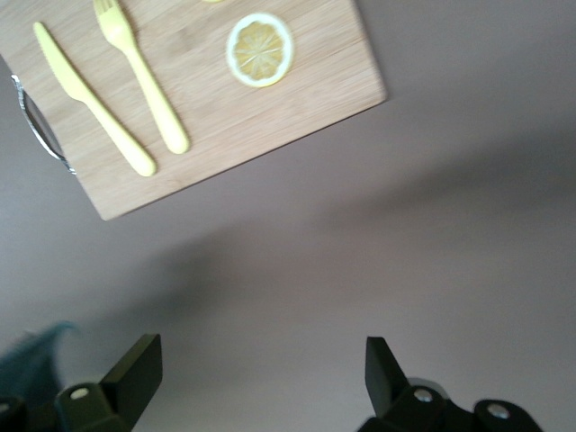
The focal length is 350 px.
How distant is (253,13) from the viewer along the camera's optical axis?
298 mm

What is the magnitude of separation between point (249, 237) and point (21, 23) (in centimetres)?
30.6

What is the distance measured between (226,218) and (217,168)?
57 millimetres

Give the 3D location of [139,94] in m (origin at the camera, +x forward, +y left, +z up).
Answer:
(0.340, 0.149, 0.121)

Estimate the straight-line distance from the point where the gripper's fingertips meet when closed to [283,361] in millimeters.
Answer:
298

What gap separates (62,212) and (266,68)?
0.30m

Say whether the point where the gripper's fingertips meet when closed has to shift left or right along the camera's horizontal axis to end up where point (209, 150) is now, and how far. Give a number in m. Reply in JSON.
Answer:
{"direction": "left", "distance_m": 0.070}

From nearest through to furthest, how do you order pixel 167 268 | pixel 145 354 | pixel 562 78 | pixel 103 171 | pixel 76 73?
pixel 145 354 → pixel 562 78 → pixel 76 73 → pixel 103 171 → pixel 167 268

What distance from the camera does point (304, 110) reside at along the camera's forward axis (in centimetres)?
32.0

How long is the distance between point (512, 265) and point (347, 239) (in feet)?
0.54

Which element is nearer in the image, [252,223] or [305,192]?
[305,192]

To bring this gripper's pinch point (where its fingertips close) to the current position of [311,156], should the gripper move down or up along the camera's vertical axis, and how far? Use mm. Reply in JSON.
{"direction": "up", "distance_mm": 120}

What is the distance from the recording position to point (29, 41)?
343mm

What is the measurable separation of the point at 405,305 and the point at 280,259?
0.478ft

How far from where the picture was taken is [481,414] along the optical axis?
9.5 cm

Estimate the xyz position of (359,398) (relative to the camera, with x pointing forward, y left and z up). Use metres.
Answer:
(0.435, -0.087, -0.227)

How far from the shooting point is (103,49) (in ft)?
1.09

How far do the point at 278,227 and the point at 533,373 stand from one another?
0.32 m

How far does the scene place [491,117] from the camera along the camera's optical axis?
30.2 centimetres

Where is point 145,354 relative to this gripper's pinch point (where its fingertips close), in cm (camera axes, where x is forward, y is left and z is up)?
(-3.1, 4.5, 0.7)

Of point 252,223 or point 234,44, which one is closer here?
point 234,44

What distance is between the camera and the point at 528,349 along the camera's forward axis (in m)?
0.37

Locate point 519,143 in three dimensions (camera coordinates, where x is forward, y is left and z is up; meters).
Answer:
(0.305, -0.203, 0.065)

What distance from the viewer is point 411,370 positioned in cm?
40.7

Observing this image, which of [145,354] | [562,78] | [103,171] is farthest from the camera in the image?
[103,171]

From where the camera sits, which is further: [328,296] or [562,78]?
[328,296]

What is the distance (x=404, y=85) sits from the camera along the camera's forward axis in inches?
12.02
